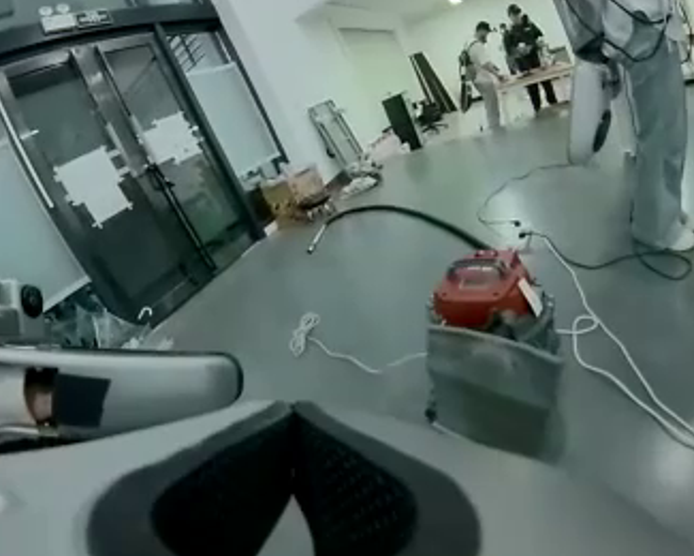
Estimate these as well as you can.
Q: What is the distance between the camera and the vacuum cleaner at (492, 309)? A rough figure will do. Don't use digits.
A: two feet
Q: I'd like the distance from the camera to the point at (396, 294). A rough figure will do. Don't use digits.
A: five feet
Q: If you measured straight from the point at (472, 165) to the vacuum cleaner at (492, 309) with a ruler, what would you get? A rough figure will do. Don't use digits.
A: eight feet
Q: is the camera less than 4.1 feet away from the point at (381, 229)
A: no
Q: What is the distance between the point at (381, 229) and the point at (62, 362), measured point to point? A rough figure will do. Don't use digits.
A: eight feet
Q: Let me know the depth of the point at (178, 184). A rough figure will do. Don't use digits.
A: eight feet
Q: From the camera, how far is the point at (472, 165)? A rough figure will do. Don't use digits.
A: nine feet
